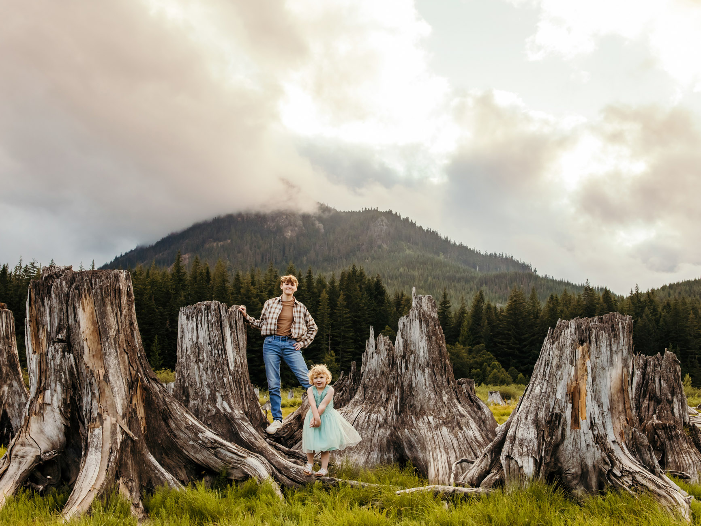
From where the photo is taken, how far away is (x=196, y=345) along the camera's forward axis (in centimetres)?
709

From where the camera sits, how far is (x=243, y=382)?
23.3 feet

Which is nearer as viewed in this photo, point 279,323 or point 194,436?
point 194,436

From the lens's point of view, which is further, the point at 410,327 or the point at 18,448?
the point at 410,327

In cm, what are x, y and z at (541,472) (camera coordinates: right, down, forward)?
(224, 246, 507)

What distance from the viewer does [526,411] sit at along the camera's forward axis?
18.0 ft

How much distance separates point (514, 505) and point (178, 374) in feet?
16.7

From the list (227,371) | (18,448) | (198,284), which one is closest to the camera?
(18,448)

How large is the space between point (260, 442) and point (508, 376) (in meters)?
58.3

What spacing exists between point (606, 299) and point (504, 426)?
8366 cm

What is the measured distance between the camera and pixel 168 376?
44052 millimetres

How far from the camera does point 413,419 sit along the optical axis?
726 centimetres

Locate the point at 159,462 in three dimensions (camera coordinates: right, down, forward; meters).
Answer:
(-2.31, 2.45, 5.51)

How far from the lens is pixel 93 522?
3.95 metres

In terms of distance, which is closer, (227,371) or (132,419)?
(132,419)

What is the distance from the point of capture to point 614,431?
5078 mm

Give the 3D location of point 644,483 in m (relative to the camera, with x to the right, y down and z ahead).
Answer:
(3.09, 2.33, 4.48)

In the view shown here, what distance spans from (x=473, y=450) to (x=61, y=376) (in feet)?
18.3

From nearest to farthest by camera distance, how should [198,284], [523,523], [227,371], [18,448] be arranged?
[523,523] → [18,448] → [227,371] → [198,284]

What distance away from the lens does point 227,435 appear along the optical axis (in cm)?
639

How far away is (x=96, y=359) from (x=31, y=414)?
1.00m

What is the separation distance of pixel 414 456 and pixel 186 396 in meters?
3.56

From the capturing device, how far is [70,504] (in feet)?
14.7
